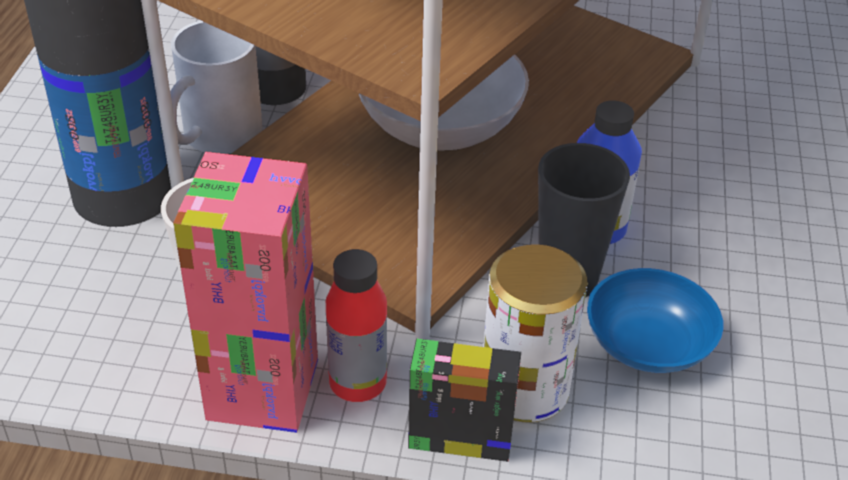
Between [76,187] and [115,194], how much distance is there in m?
0.035

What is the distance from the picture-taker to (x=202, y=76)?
1020 millimetres

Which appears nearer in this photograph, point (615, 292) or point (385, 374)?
point (385, 374)

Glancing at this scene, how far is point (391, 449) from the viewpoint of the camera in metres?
0.840

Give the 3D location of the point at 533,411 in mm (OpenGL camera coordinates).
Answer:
(78, -123, -847)

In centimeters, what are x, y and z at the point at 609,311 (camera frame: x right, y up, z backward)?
(14.6, -5.6, -93.0)

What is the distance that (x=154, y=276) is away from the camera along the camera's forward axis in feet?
3.153

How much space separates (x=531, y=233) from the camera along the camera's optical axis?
1009mm

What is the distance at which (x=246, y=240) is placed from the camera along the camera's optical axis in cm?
72.4

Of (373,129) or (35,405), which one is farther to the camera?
(373,129)

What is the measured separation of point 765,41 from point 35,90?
73.9 centimetres

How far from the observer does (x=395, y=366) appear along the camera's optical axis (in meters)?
0.896

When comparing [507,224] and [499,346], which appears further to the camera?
[507,224]

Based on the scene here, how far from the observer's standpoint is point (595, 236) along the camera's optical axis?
2.944 feet

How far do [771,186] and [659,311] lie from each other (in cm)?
20.5

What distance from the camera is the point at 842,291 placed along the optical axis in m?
0.966

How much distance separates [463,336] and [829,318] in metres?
0.293

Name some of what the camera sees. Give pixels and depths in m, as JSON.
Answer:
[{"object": "bottle", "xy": [356, 328], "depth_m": 0.816}, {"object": "mug", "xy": [215, 89], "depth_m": 1.029}]
